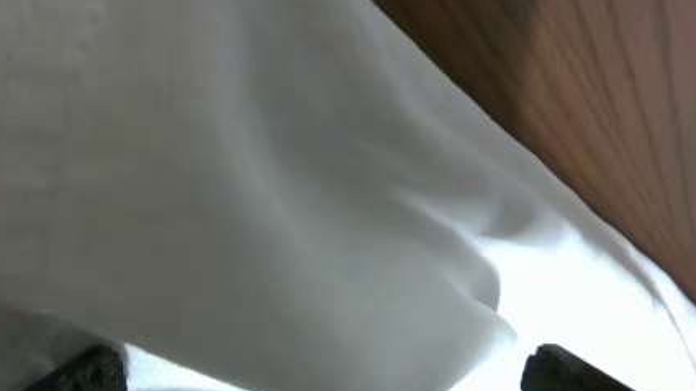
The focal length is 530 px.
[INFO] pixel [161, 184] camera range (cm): 8.2
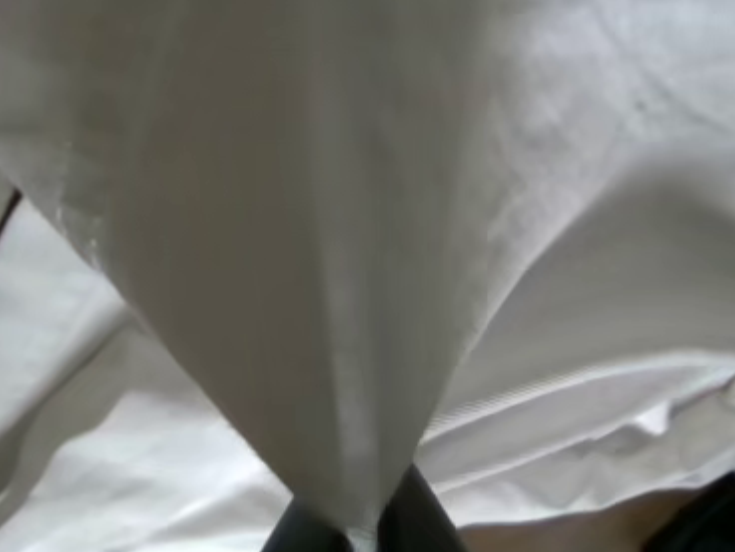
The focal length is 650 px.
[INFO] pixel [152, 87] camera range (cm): 10.6
